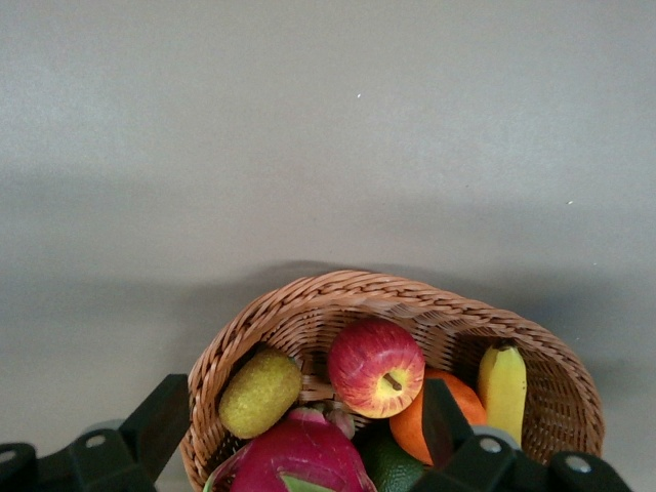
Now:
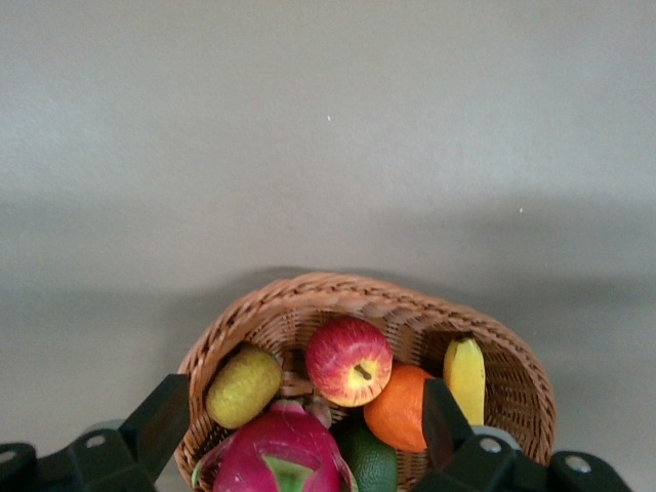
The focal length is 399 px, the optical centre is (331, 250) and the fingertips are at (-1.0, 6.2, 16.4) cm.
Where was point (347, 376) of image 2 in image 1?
[375, 386]
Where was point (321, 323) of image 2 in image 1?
[345, 324]
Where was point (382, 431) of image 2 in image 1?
[412, 445]
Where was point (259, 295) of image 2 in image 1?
[280, 295]
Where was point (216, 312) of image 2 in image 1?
[231, 310]
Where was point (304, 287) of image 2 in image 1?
[330, 287]
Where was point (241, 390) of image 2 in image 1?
[257, 398]
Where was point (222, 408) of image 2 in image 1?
[237, 417]
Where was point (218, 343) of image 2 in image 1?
[233, 347]
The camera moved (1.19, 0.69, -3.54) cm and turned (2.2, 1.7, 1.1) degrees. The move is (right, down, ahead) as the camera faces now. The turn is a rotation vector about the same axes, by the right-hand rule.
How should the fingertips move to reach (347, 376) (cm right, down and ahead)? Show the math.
Match in image 1: (375, 386)
Lens distortion: small
Corrected for the turn = (375, 386) rotated by (-2.2, -1.7, -1.1) degrees = (366, 402)
Disparity in y = 402 - 376 = 26 px
Pixels from centre = 402 - 250 = 152 px
Depth = (focal length * move down - pixels from centre * move ahead) / disparity = (399 * 0.69 - 152 * (-3.54)) / 26 = (275.31 - (-538.08)) / 26 = 813.39 / 26 = 31.3 cm
Right of the camera = (x - centre x) * depth / focal length = (347 - 331) * 31.3 / 399 = 1.3 cm
Down from the camera = (y - centre y) * depth / focal length = (376 - 250) * 31.3 / 399 = 9.9 cm
From the fingertips = (right, down, depth) - fingertips = (1.3, 9.9, 31.3) - (-1.0, 6.2, 16.4) = (2.3, 3.7, 14.9) cm
Between the fingers? no
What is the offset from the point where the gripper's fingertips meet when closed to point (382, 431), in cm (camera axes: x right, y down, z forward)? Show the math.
Match in image 1: (412, 445)
Lens distortion: small
Corrected for the turn = (412, 445) rotated by (-2.2, -1.7, -1.1) degrees = (405, 462)
Disparity in y = 462 - 431 = 31 px
Pixels from centre = 462 - 250 = 212 px
Depth = (focal length * move down - pixels from centre * move ahead) / disparity = (399 * 0.69 - 212 * (-3.54)) / 31 = (275.31 - (-750.48)) / 31 = 1025.79 / 31 = 33.1 cm
Right of the camera = (x - centre x) * depth / focal length = (382 - 331) * 33.1 / 399 = 4.2 cm
Down from the camera = (y - centre y) * depth / focal length = (431 - 250) * 33.1 / 399 = 15.0 cm
From the fingertips = (right, down, depth) - fingertips = (4.2, 15.0, 33.1) - (-1.0, 6.2, 16.4) = (5.2, 8.8, 16.7) cm
Between the fingers? no
